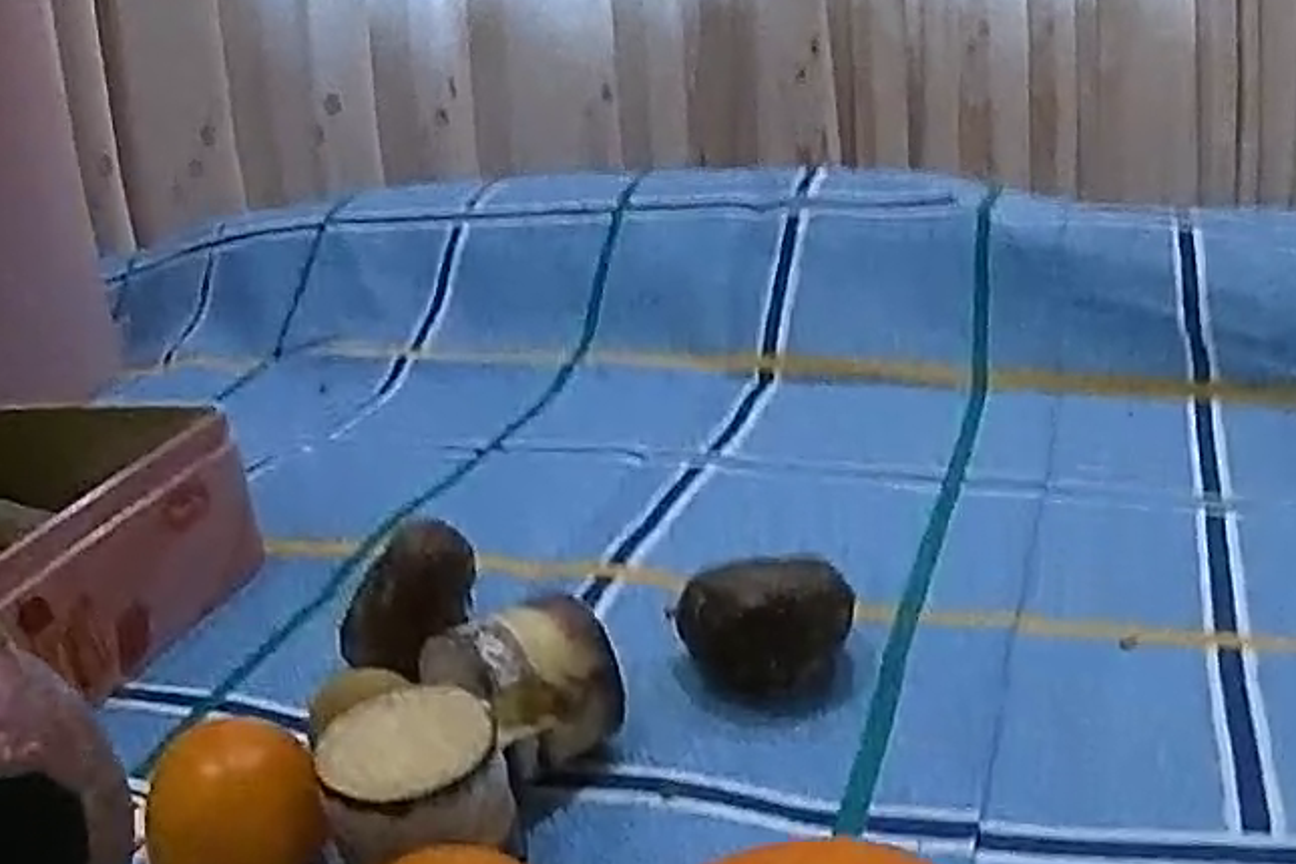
The camera is separated from the kiwi seen at (760, 625) by 10 inches.
